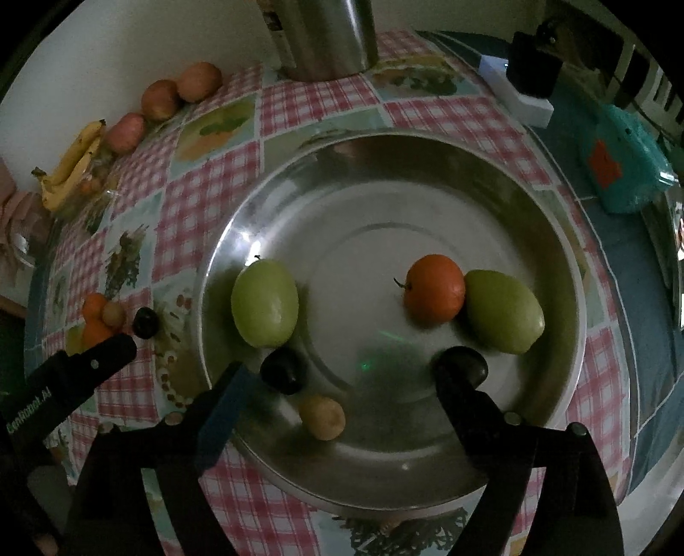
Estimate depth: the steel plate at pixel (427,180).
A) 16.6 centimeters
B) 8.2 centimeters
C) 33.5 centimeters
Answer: A) 16.6 centimeters
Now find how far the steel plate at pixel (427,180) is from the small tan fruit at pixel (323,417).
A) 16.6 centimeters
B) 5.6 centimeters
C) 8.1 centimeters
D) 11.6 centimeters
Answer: A) 16.6 centimeters
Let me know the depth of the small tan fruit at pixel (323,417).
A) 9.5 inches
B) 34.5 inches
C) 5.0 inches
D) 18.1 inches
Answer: C) 5.0 inches
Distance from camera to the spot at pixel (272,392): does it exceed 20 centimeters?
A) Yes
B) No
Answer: B) No
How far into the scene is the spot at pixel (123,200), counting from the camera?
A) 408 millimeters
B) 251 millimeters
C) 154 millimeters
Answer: B) 251 millimeters
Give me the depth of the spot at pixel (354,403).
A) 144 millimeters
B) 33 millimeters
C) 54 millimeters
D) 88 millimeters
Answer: A) 144 millimeters
